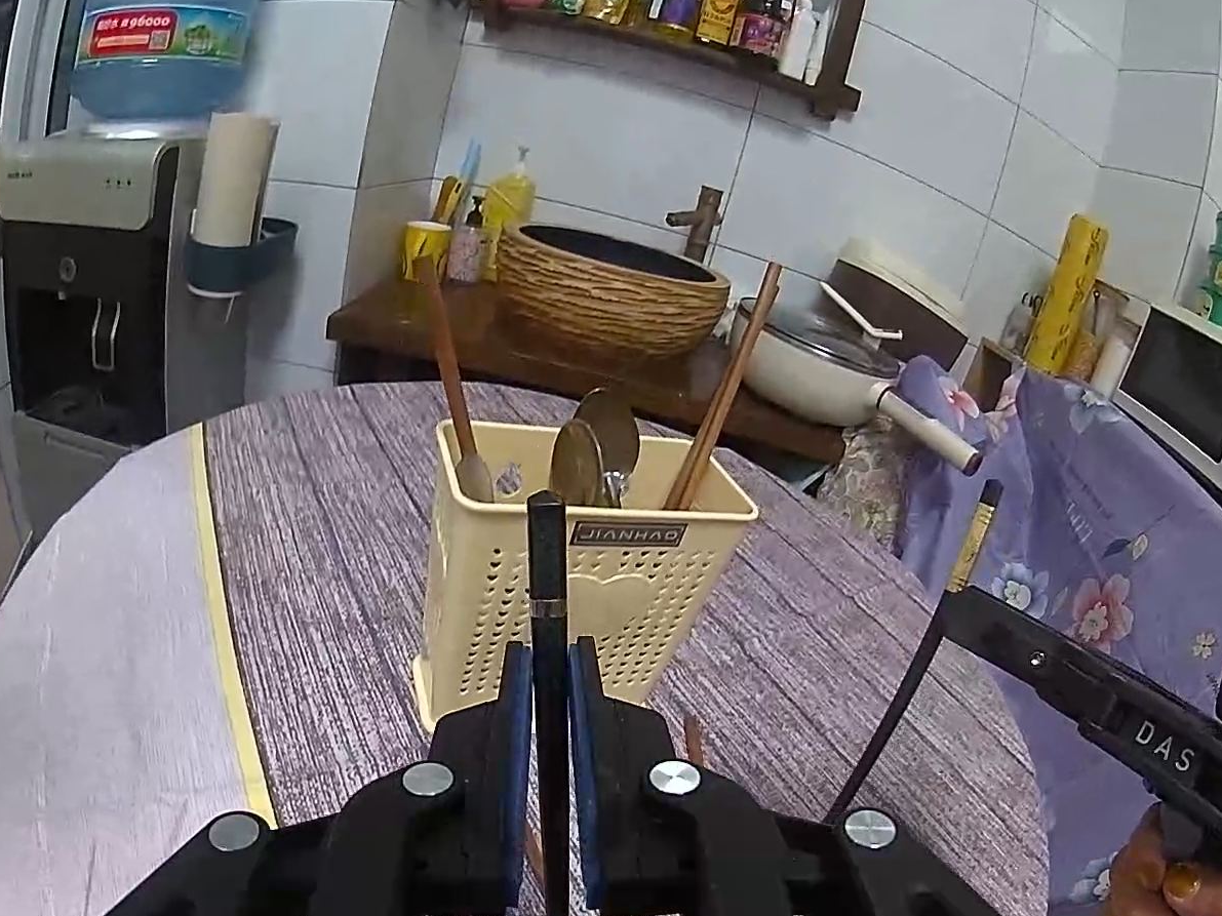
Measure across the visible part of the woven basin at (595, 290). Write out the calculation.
Physical size: about 34.6 cm
Edges: (497, 266), (717, 321)
Size in pixels = sqrt((717 - 497)^2 + (321 - 266)^2) = 227 px
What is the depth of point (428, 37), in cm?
83.4
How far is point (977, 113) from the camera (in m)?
0.937
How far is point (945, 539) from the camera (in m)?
0.805
